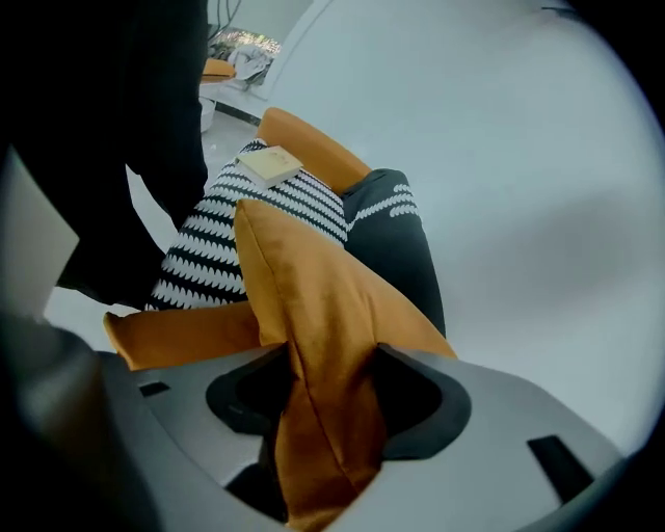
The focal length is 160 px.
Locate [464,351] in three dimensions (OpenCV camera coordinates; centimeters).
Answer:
(31.1, 20.1, 28.1)

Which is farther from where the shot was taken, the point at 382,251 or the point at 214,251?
the point at 382,251

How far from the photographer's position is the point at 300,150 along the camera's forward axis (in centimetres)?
61.4

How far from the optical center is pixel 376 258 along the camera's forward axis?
0.528 m

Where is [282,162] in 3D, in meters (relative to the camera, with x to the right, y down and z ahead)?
(-0.208, -0.419, 0.543)

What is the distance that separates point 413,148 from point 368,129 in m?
0.621

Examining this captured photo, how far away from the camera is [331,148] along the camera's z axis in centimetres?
62.3

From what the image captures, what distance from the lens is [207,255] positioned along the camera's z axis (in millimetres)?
342

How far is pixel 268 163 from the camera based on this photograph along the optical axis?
1.656 feet

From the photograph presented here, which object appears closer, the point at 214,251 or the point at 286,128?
the point at 214,251

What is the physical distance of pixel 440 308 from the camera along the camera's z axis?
363mm

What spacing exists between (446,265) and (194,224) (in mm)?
727

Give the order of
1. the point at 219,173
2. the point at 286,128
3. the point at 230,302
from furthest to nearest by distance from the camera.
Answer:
the point at 286,128
the point at 219,173
the point at 230,302

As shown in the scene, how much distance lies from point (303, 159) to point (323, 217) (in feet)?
1.044

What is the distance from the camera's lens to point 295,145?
1.952 feet

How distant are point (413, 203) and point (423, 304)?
1.284 feet

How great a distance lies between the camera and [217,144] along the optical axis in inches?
34.12

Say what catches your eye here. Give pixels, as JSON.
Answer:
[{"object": "cushion", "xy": [311, 302]}]
